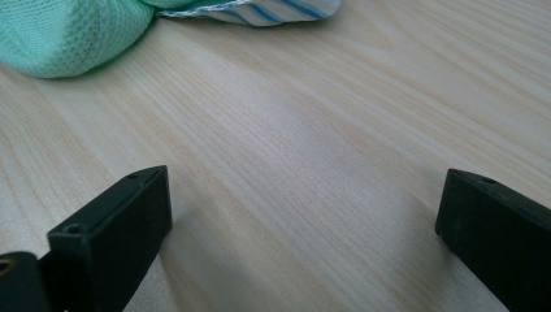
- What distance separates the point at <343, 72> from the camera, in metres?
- It's 0.131 metres away.
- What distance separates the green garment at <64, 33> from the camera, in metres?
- It's 0.112 metres away.
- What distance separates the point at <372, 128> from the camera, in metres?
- It's 0.117 metres away.
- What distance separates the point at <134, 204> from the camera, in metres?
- It's 0.065 metres away.
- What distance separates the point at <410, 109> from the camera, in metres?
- It's 0.121 metres away.
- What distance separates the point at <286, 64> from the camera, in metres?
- It's 0.133 metres away.
